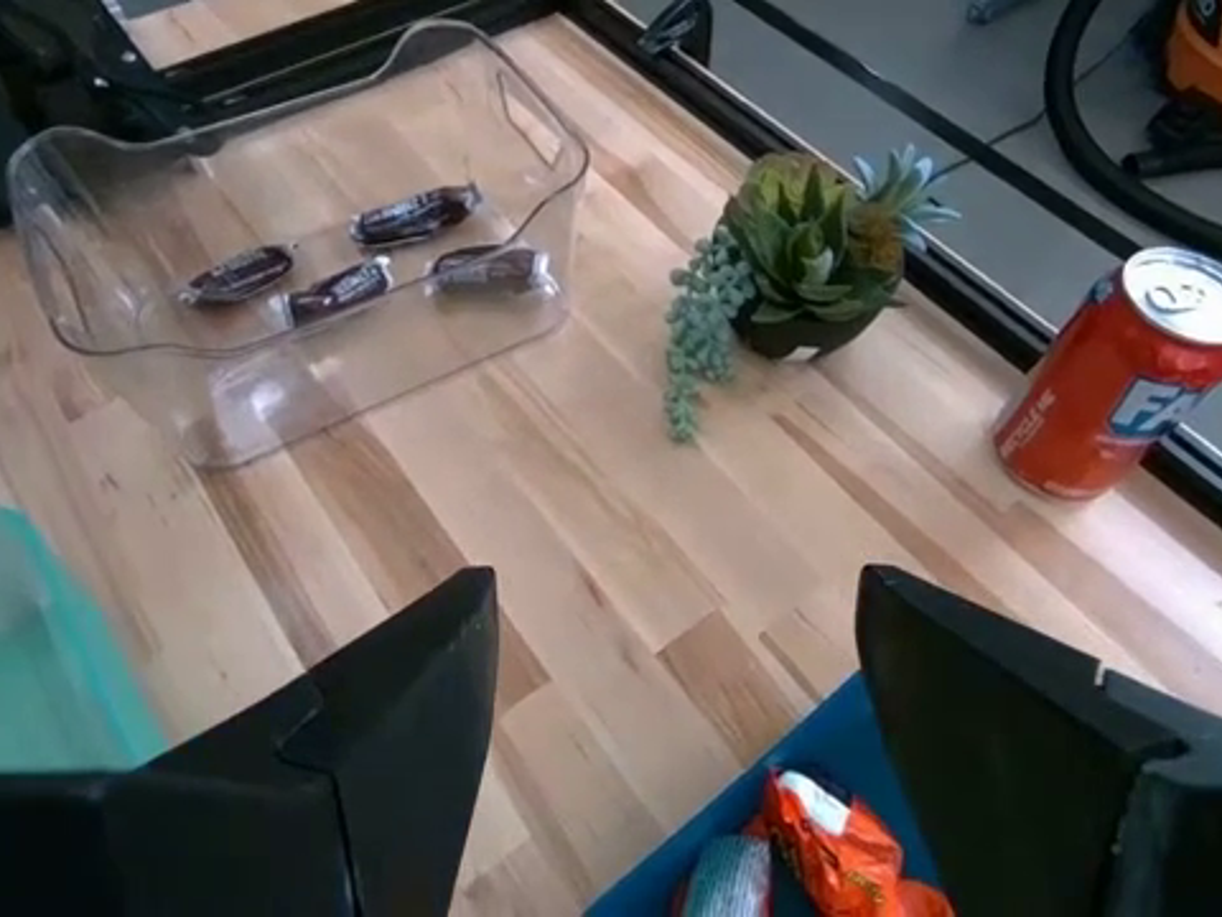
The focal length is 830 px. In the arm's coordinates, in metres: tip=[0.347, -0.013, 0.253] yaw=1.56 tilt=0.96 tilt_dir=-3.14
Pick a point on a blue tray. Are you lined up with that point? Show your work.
Blue tray: at (836, 762)
Going straight down, the gripper lands at: (657, 853)
Error right in the picture ≈ 0.080 m
Error up in the picture ≈ 0.046 m
Picture right, in the arm's axes = (cos(yaw), sin(yaw)) = (cos(1.56), sin(1.56)) = (0.011, 1.000)
Picture up, in the arm's axes = (-sin(yaw), cos(yaw)) = (-1.000, 0.011)
Move = error right × picture right + error up × picture up = 0.080 × (0.011, 1.000) + 0.046 × (-1.000, 0.011) = (-0.045, 0.081) m
New position = tip + move = (0.347, -0.013) + (-0.045, 0.081) = (0.302, 0.068) m
Distance to move = √((-0.045)² + 0.081²) = 0.093 m
Lined up (within 0.02 m)? 0.093 ≥ 0.02, so no
